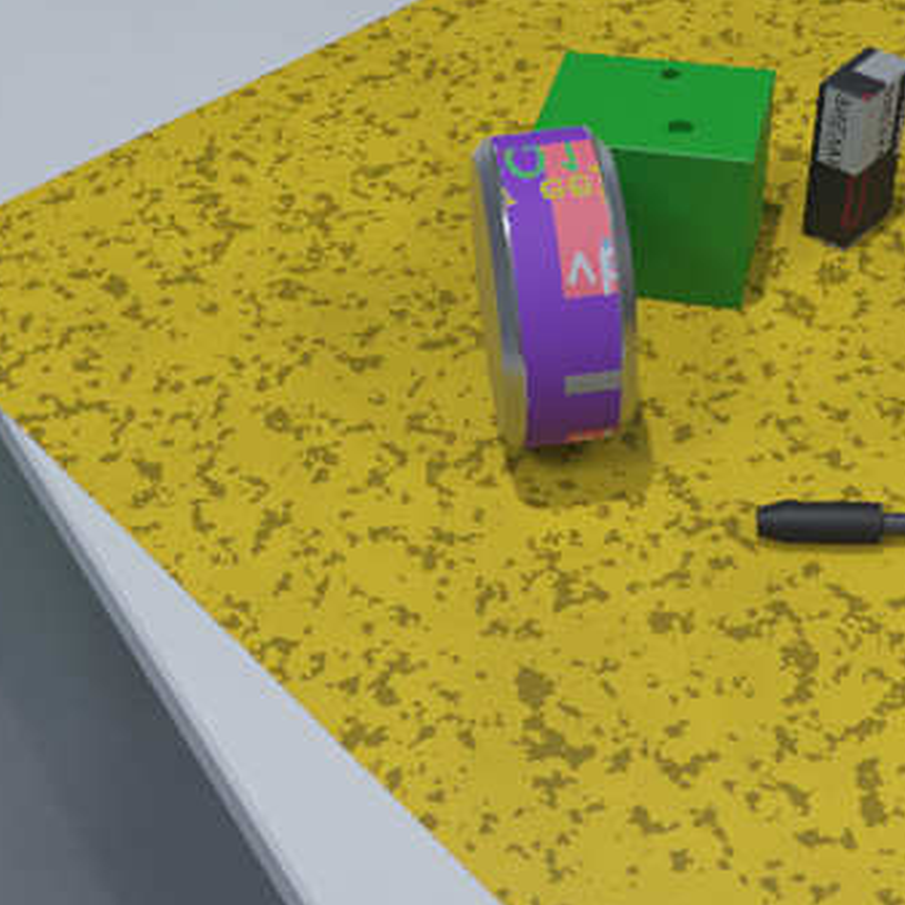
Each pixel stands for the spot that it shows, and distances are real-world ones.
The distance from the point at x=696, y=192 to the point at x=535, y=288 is 0.094 m.
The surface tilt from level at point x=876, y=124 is 89°.
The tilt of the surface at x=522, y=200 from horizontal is 18°.
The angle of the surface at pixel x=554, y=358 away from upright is 15°.
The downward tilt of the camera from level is 44°.
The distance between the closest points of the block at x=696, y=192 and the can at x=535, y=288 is 0.008 m.
